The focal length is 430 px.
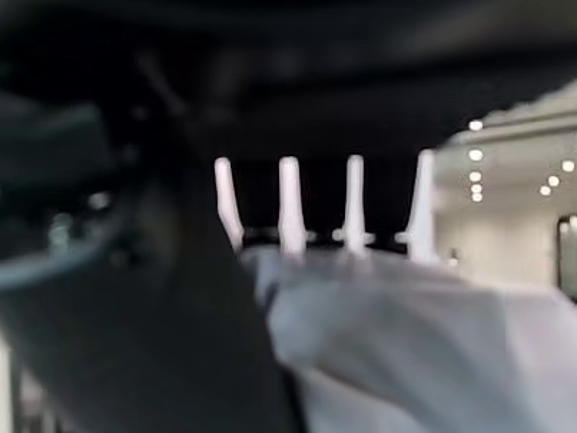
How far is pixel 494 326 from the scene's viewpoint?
0.095 metres

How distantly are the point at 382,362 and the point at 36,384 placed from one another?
0.217ft

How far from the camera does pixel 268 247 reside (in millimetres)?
131

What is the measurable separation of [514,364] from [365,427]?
3.8 cm

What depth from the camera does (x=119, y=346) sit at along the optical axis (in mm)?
65

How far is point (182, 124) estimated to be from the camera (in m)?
0.066

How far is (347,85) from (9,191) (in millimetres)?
51

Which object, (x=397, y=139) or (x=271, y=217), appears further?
(x=271, y=217)

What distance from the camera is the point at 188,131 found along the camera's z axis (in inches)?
2.63

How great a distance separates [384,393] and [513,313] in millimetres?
37

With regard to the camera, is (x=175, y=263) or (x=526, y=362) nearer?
(x=175, y=263)

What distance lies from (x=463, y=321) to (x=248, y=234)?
0.222ft

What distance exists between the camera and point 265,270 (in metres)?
0.122

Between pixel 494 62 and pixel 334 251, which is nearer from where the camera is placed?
pixel 494 62

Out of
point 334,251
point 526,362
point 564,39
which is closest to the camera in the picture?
point 564,39

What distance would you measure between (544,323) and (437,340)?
0.030 metres

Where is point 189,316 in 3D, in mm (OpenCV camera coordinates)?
(-15, 15, 66)

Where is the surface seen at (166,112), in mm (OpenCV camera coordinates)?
(-17, -14, 64)

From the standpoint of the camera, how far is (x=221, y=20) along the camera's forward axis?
5.3 centimetres

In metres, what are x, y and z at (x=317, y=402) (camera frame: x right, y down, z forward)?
(0.006, 0.039, 0.087)

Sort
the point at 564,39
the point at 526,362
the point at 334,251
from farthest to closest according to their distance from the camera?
the point at 334,251 > the point at 526,362 > the point at 564,39

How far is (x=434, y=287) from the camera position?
99 mm

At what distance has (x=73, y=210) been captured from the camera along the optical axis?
0.065m
